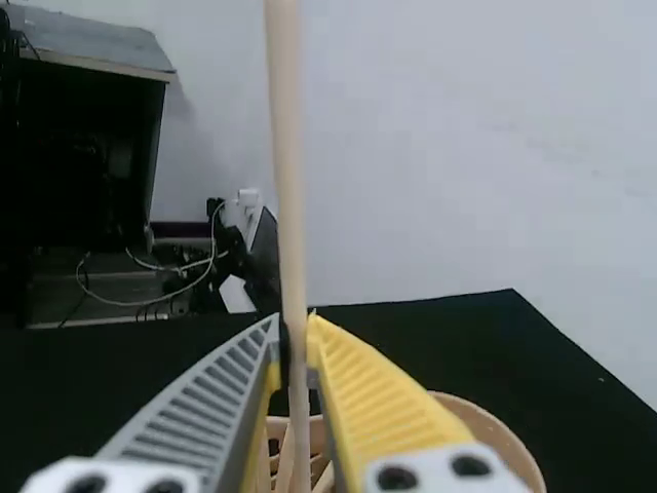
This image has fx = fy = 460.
how far away is point [64, 36] from the camera in this shot
Its depth is about 135.5 cm.
Which is nearer to the camera, would you say: point [113, 40] or point [453, 381]?
Pretty sure it's point [453, 381].
Camera-to-point [362, 46] range?
It's roughly 101.9 cm from the lens.
